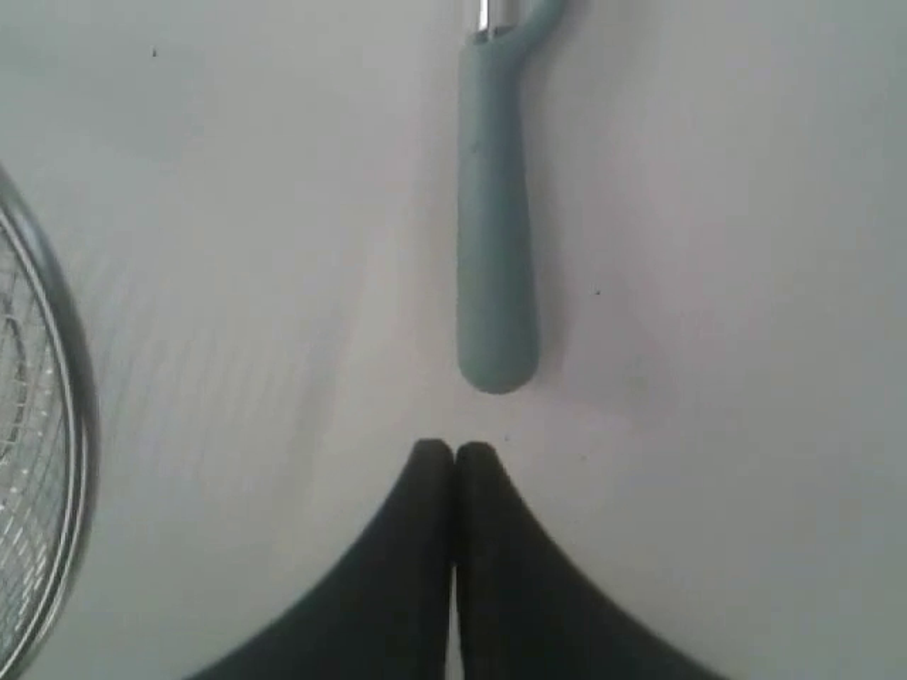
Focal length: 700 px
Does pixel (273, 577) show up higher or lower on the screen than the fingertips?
Lower
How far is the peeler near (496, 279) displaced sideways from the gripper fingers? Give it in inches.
0.5 in to the right
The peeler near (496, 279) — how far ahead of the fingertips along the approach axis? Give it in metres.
Around 0.089 m
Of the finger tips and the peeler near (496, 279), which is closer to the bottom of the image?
The finger tips
